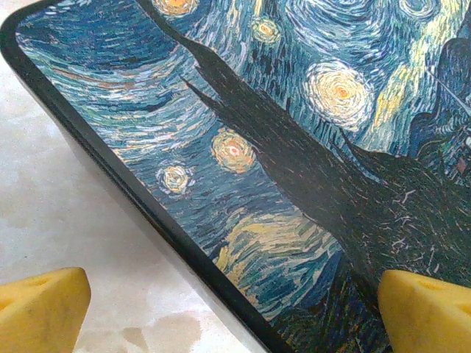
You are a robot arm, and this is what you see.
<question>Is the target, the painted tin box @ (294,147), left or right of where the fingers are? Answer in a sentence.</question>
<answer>Relative to the end effector, the painted tin box @ (294,147) falls on the right.</answer>
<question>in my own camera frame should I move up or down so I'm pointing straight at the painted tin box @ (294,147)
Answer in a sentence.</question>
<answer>To aim directly at the painted tin box @ (294,147), the end effector must shift, in its own camera frame, up.</answer>
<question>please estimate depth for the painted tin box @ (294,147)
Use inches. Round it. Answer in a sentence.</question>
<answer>Looking through the camera, the painted tin box @ (294,147) is about 4 inches away.</answer>
